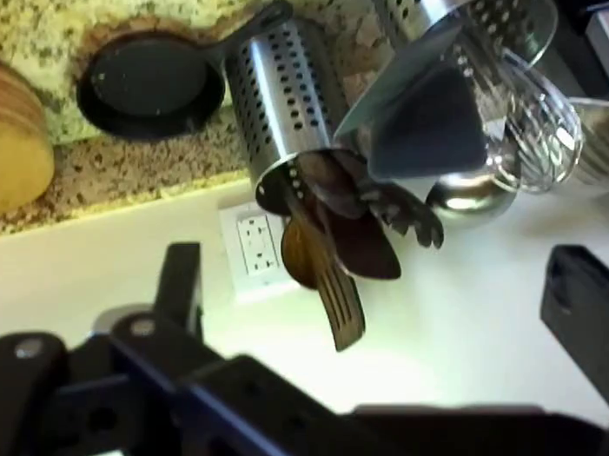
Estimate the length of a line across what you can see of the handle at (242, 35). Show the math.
True size ~ 10.1 cm
Opposite edges: (208, 59), (290, 4)
Size in pixels = sqrt((290 - 208)**2 + (59 - 4)**2) = 99 px
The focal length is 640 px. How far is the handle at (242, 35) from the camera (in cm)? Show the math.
Distance from the camera = focal length * true size / size in pixels = 640 * 10.1 / 99 = 65.3 cm
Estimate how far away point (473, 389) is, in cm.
57.5
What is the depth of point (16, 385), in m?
0.098
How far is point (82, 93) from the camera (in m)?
0.679
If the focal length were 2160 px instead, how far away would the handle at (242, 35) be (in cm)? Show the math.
Distance from the camera = focal length * true size / size in pixels = 2160 * 10.1 / 99 = 220.4 cm
